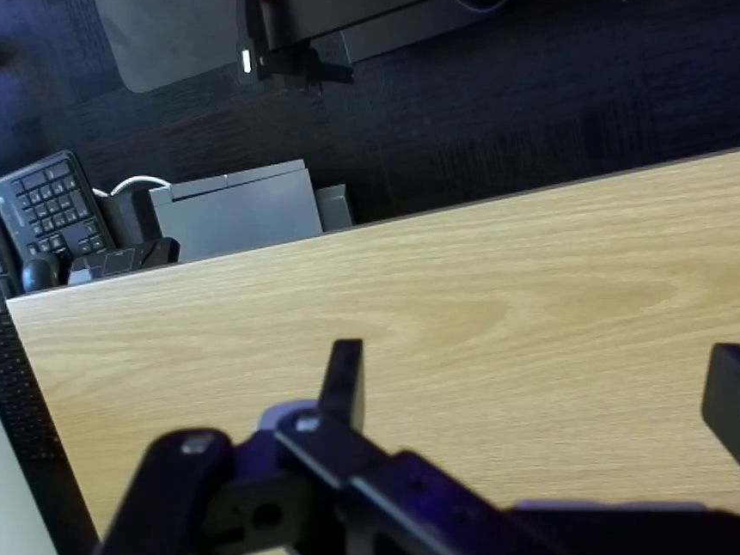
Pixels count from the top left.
(1) How much greater is the camera distance to pixel (688, 18) than to pixel (148, 70)? I need it in mm. Number only.
Solution: 515
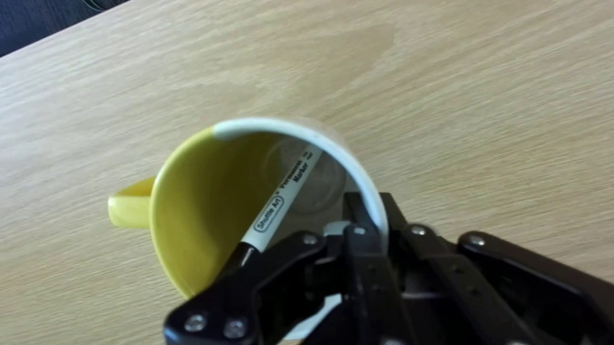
(2) How much greater is the camera distance to pixel (131, 299) than to pixel (331, 80)? I need it in mm. Number only.
Solution: 66
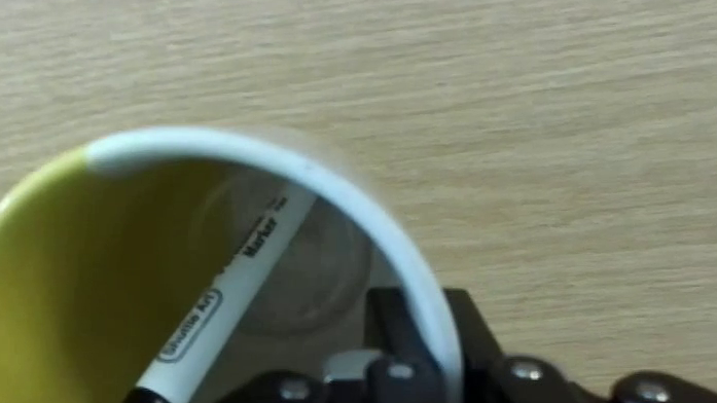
(3) How much greater is the camera distance to pixel (39, 80) than to the slim white marker at (226, 297)? I need it in mm. Number only.
Solution: 142
